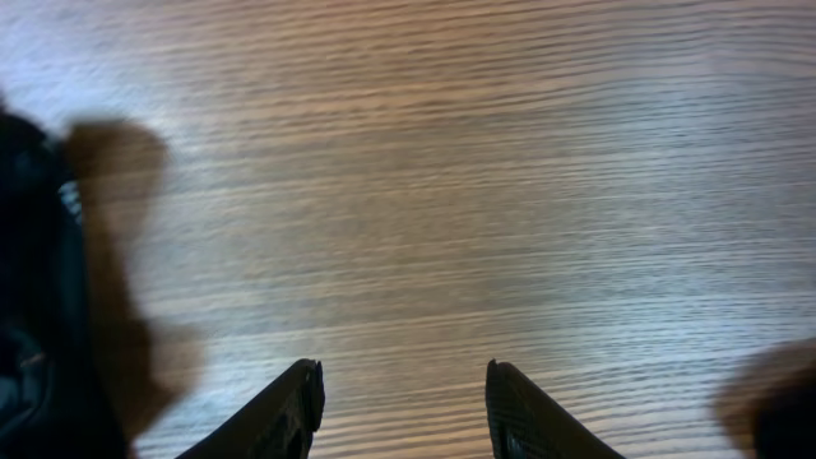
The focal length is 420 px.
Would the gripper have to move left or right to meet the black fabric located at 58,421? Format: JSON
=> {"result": "left"}
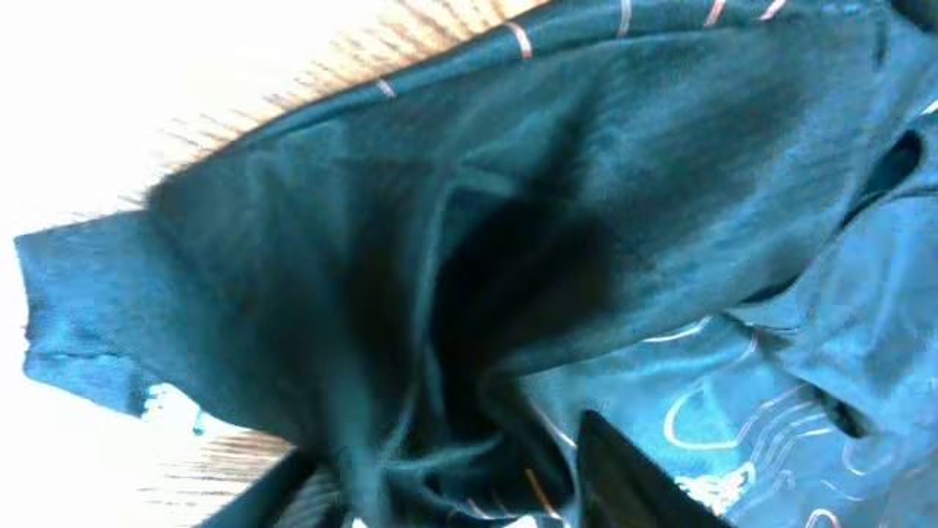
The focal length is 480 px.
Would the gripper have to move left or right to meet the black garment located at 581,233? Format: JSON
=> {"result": "right"}
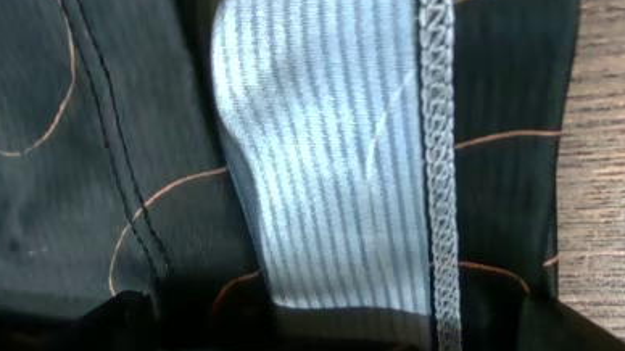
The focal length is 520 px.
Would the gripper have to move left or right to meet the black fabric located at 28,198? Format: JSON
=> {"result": "left"}
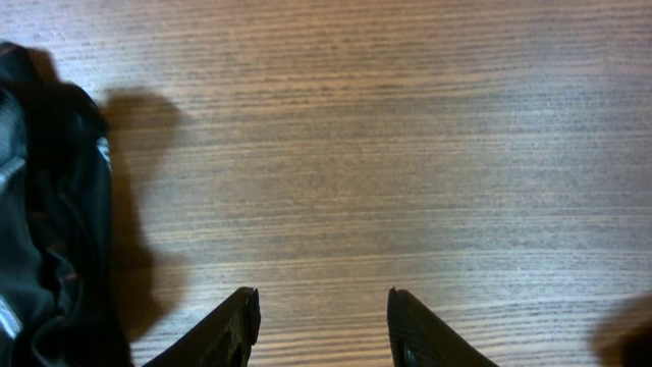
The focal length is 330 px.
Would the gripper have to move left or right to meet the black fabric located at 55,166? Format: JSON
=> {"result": "left"}
